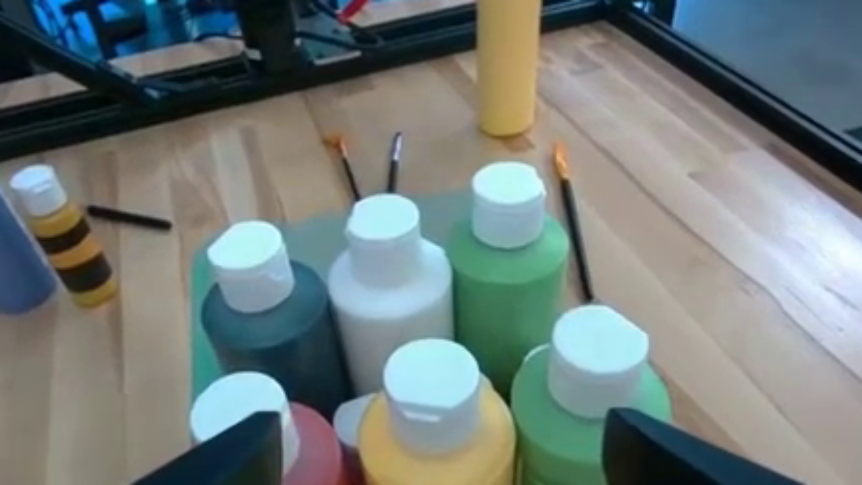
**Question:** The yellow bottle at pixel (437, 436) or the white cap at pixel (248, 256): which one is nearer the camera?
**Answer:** yellow bottle

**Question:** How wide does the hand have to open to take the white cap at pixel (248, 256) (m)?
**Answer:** 0.026

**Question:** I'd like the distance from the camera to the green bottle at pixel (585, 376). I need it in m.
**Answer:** 0.182

